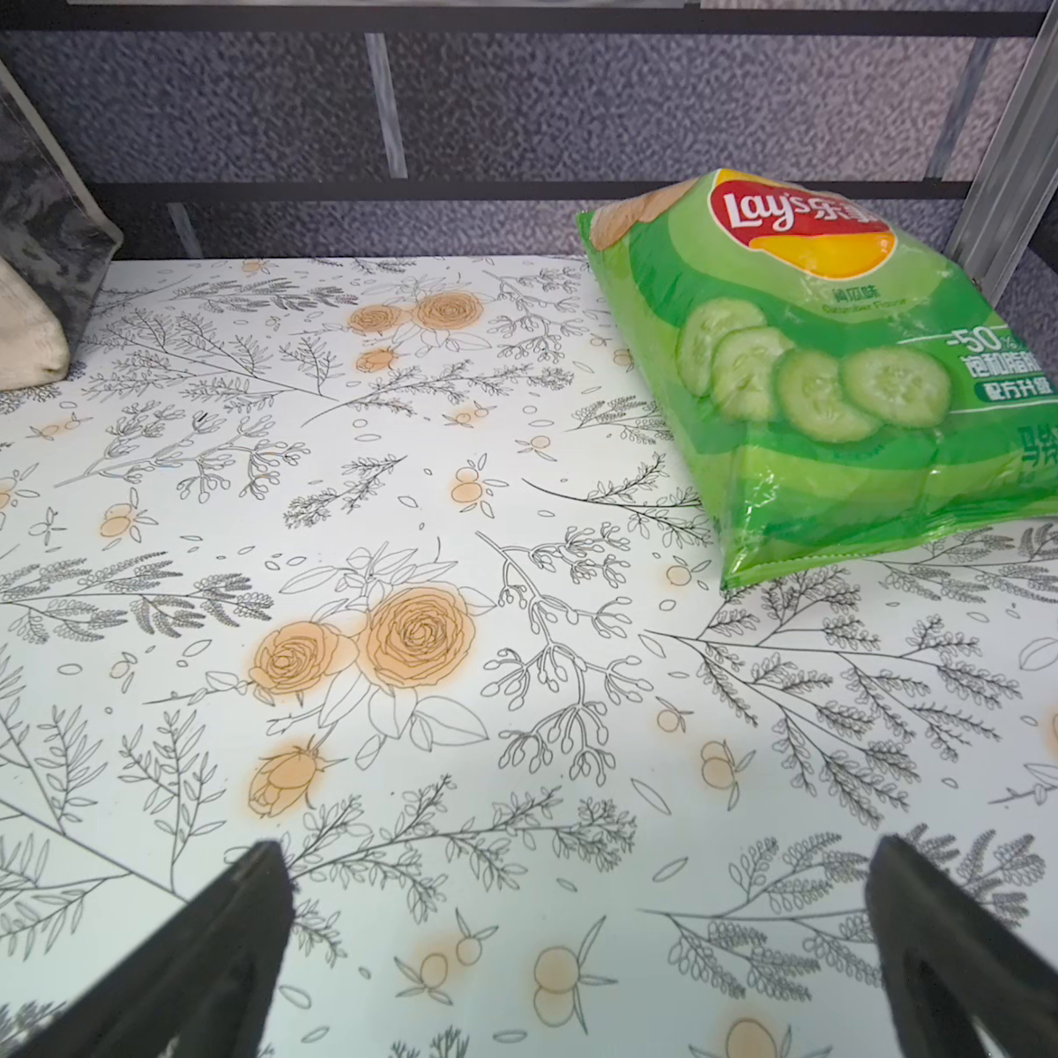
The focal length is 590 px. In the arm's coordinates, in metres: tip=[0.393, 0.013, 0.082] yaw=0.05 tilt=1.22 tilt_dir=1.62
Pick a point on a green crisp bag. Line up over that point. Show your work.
Green crisp bag: at (871, 424)
Going straight down, the gripper lands at: (574, 964)
Error right in the image ≈ 0.099 m
Error up in the image ≈ 0.133 m
Image right, in the arm's axes = (cos(yaw), sin(yaw)) = (cos(0.05), sin(0.05)) = (0.999, 0.050)
Image up, in the arm's axes = (-sin(yaw), cos(yaw)) = (-0.050, 0.999)
Move = error right * image right + error up * image up = 0.099 * (0.999, 0.050) + 0.133 * (-0.050, 0.999) = (0.092, 0.138) m
New position = tip + move = (0.393, 0.013) + (0.092, 0.138) = (0.485, 0.151) m
Distance to move = sqrt(0.092^2 + 0.138^2) = 0.166 m
Lined up to begin with (within 0.02 m)? 0.166 >= 0.02, so no
